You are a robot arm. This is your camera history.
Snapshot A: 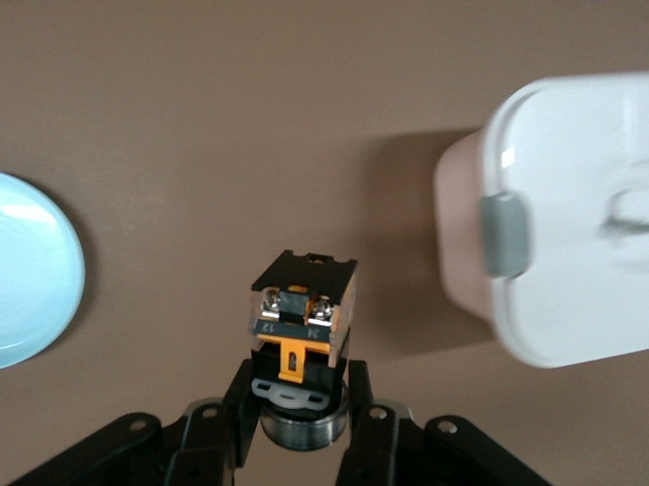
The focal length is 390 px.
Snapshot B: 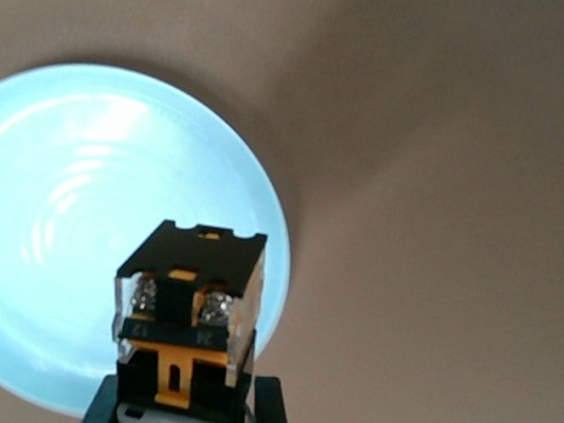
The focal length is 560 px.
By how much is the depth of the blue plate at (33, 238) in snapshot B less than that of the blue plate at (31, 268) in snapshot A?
9.8 centimeters.
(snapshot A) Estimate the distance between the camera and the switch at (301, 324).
12.0 centimeters.
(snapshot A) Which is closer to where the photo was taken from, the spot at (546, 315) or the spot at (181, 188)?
The spot at (546, 315).
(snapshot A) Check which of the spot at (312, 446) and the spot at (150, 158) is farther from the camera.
The spot at (150, 158).
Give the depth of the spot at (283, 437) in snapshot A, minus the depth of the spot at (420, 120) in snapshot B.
-13.5 centimeters.
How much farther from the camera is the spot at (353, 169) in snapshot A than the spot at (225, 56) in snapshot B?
18.0 centimeters.
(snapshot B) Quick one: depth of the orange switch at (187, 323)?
11.7 centimeters.
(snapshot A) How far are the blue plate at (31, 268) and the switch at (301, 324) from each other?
36.6 centimeters.
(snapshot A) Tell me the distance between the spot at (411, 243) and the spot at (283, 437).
34.5 centimeters.
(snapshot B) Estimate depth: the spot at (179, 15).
24.4 centimeters.
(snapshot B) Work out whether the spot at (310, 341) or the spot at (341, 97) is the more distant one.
The spot at (310, 341).
